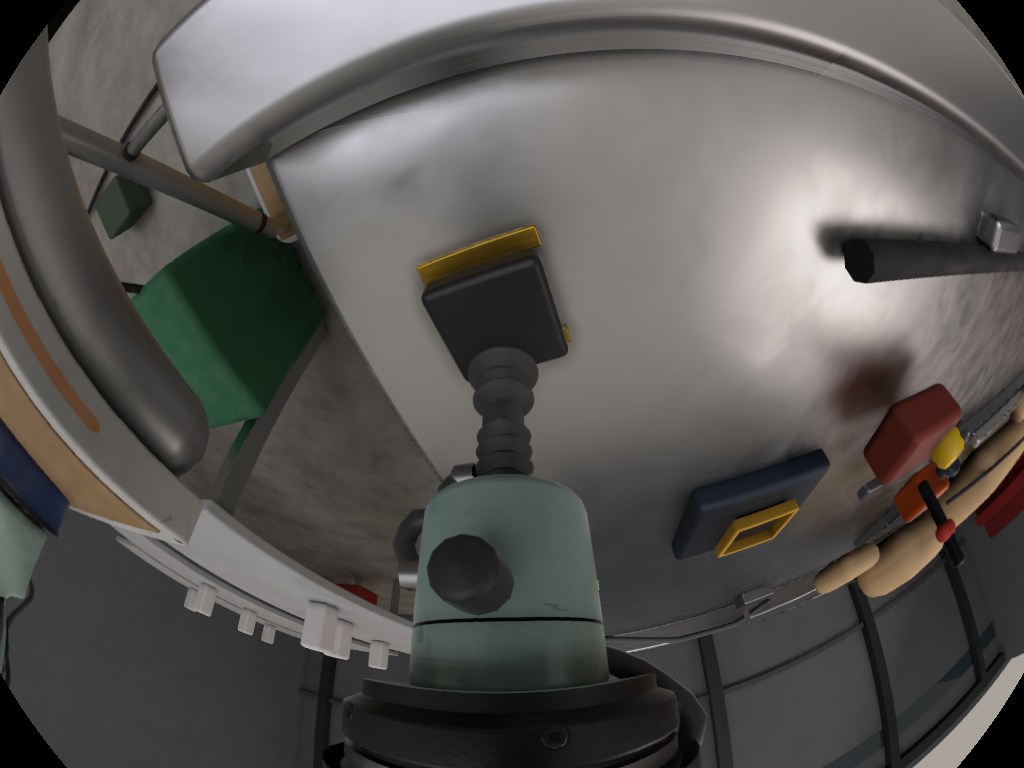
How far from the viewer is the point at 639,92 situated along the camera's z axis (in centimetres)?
10.1

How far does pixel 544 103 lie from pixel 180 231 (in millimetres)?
1478

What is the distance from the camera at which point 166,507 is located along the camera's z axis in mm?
97

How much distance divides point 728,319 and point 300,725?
667.0cm

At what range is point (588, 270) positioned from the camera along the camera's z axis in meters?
0.156

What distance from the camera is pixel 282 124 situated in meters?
0.070

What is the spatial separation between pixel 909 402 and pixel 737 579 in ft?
2.104

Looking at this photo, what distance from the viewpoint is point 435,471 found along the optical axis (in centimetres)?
25.9

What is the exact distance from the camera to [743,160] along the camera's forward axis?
4.51 inches

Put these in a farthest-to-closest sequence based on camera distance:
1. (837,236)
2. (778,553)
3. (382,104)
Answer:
(778,553)
(837,236)
(382,104)

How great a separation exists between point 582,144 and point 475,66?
5.3 cm

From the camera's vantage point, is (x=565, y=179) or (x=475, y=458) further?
(x=475, y=458)

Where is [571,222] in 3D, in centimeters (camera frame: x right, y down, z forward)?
(2.6, -7.0, 14.0)

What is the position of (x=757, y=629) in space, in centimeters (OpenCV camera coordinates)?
(307.4, 307.4, 291.8)

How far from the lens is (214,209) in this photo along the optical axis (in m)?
0.498

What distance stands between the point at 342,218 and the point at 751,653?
204.80 inches

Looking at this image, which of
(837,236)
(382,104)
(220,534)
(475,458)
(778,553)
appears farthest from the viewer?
(220,534)

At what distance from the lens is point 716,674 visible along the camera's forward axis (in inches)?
103.19

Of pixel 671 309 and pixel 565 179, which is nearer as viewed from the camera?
pixel 565 179

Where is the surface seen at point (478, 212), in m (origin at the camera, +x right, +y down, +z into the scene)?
(-0.014, -0.072, 0.137)

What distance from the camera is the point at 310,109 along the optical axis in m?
0.069

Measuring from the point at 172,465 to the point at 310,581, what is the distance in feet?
2.955

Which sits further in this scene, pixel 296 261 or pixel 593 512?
pixel 296 261
